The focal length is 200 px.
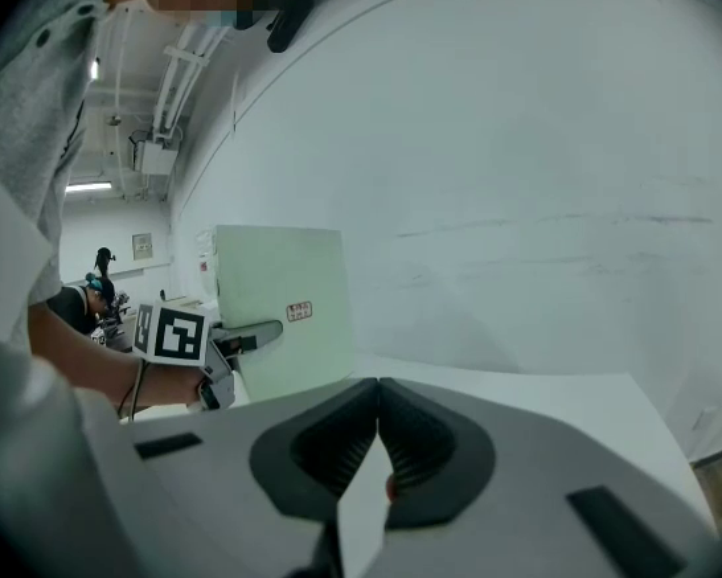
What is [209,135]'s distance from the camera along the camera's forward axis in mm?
1482

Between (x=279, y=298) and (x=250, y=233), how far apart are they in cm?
11.2

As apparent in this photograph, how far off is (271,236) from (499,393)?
0.479m

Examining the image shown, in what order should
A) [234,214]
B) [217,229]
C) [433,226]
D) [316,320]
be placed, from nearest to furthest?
[217,229] → [316,320] → [433,226] → [234,214]

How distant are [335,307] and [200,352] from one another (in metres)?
0.251

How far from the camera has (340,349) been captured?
414 millimetres

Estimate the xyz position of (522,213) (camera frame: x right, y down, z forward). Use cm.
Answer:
(40.4, -18.6, 38.9)

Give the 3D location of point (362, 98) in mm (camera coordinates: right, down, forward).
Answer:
(-3, -691, 552)

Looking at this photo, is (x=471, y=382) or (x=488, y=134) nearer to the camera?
(x=471, y=382)

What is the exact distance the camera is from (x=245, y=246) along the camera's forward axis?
0.273 meters

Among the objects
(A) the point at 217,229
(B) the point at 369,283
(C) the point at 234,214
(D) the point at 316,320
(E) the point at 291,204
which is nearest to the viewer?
(A) the point at 217,229

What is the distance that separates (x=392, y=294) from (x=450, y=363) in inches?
11.60

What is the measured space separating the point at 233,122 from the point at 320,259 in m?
1.721

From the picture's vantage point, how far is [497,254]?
0.449 metres

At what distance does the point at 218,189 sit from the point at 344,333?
1.760 metres

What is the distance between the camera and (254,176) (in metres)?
1.019

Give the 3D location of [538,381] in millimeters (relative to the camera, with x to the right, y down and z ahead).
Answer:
(336, 183, 282)

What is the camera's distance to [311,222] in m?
0.810

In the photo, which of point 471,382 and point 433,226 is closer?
point 471,382

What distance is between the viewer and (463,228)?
1.596ft

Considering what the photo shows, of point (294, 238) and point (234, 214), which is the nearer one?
point (294, 238)

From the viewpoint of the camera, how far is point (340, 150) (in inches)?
25.74

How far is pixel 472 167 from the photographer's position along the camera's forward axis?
43.2 centimetres
